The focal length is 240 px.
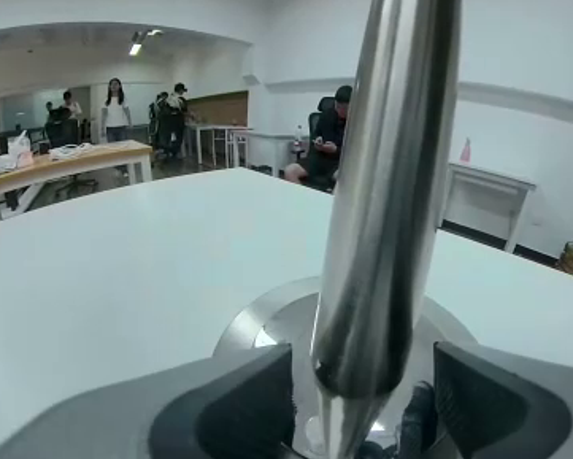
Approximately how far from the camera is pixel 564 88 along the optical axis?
2.881 ft

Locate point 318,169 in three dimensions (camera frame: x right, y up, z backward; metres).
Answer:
(0.265, 0.534, -2.072)

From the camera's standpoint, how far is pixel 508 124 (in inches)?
53.77

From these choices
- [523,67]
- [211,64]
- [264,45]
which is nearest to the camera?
[523,67]

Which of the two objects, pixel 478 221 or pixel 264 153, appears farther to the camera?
pixel 264 153

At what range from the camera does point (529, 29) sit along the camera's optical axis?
0.927m

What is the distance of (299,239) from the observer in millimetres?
309

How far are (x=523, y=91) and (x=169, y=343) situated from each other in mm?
2551

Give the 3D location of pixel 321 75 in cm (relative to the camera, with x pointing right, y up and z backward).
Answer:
(35.1, 199.4, -278.2)

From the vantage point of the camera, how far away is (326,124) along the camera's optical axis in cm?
205.5

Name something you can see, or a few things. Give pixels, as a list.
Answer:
- lamp post [381,148]

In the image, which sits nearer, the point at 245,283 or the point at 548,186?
the point at 245,283

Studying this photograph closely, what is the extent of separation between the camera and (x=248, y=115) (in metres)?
4.256

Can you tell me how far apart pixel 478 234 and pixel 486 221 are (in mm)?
162

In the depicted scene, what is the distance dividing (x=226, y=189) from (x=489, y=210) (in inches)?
95.02

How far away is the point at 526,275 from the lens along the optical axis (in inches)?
7.47

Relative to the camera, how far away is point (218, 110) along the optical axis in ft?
16.514

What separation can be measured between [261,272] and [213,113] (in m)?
5.839
